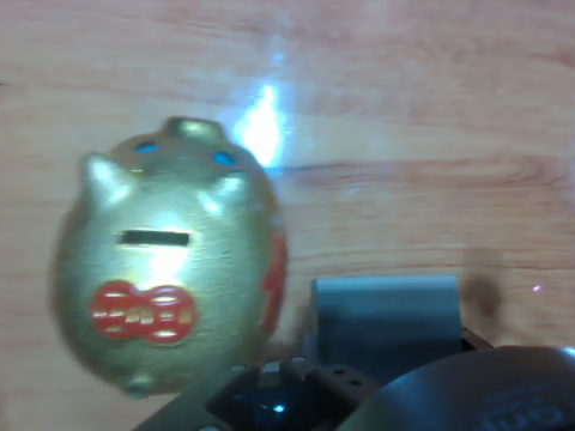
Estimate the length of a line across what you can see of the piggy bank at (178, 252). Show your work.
Physical span ~ 13.2 cm
Opposite edges: (52, 302), (280, 213)
Apparent span = sqrt((280 - 52)**2 + (302 - 213)**2) = 245 px
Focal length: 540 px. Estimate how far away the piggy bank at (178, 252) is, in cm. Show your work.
Depth = focal length * physical span / apparent span = 540 * 13.2 / 245 = 29.1 cm
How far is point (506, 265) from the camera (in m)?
0.393
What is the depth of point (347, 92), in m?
0.390
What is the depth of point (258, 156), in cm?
38.9
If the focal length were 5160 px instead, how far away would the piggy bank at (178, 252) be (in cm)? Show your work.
Depth = focal length * physical span / apparent span = 5160 * 13.2 / 245 = 278.0 cm
